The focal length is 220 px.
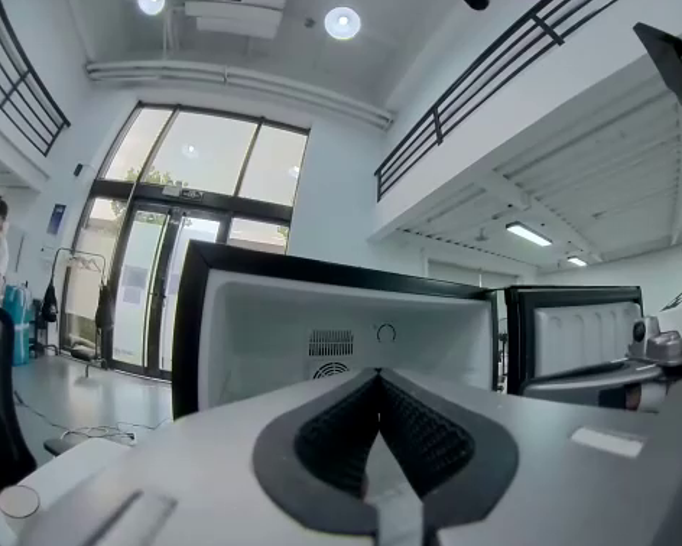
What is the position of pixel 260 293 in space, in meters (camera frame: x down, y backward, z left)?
(0.019, -0.194, 0.072)

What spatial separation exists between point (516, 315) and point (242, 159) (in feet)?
12.272

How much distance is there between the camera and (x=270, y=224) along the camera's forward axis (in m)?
3.058

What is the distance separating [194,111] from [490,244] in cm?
561.8

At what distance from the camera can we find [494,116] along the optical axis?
1.185 metres

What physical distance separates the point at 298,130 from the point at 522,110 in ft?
11.035

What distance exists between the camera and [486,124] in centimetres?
126.7

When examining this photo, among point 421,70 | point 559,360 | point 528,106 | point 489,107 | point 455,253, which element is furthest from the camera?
point 455,253

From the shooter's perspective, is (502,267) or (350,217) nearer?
(350,217)

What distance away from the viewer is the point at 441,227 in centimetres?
300.5

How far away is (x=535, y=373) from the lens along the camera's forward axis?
0.748 feet

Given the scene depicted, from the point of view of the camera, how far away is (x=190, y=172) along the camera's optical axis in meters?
2.768

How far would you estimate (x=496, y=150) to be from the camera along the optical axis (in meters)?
1.189

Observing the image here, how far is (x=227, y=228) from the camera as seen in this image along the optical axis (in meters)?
2.881

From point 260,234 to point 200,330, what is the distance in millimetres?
3080

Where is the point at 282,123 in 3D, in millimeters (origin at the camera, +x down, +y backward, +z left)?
(-2520, -3289, 1067)

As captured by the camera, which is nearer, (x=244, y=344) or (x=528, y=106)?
(x=244, y=344)

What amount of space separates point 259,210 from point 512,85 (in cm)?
317.0

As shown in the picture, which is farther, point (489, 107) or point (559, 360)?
point (489, 107)

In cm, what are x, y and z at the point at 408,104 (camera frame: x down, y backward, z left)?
(-261.0, -274.4, -95.7)

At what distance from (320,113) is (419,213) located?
2.523 m

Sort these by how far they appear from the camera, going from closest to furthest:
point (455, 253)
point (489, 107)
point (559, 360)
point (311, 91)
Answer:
point (559, 360), point (489, 107), point (311, 91), point (455, 253)

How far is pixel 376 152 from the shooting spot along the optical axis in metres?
3.368
